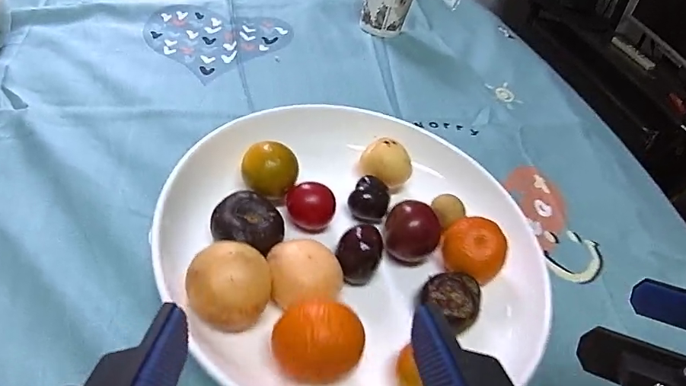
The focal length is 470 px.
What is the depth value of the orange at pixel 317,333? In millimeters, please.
217
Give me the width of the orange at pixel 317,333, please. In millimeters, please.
46
